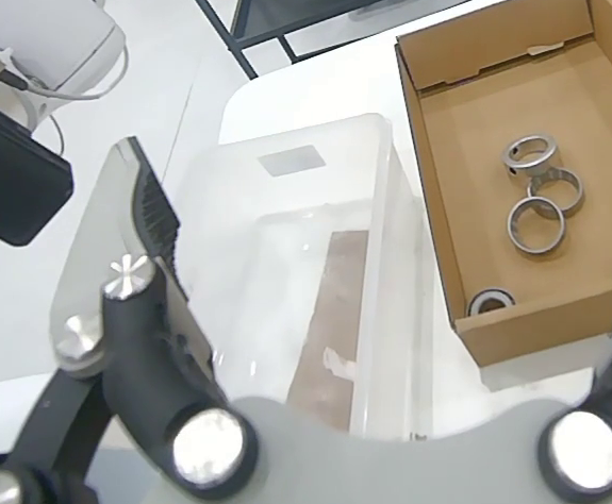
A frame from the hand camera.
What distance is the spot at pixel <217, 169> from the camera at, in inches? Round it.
20 in
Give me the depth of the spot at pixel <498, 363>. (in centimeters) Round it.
38 cm
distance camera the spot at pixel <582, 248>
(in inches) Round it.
15 in
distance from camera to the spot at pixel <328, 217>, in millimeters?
510 mm
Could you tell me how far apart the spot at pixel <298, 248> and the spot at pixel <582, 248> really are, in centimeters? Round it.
25 cm
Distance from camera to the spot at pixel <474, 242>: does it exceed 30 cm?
Yes
